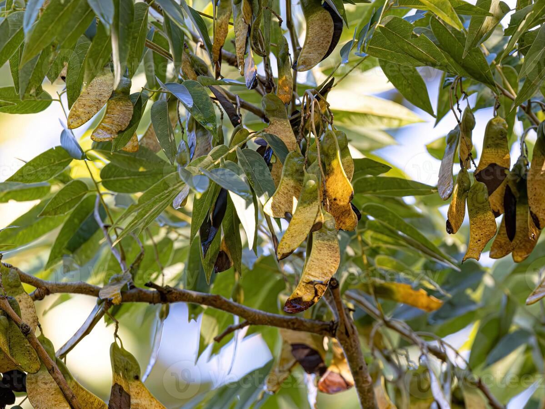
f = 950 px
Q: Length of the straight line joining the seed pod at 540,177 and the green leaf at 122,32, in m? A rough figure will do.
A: Straight line: 0.30m.
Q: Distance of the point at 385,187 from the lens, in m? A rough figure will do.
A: Looks like 0.80m.
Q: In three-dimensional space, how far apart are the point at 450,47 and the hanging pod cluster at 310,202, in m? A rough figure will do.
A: Roughly 0.16m in a straight line.
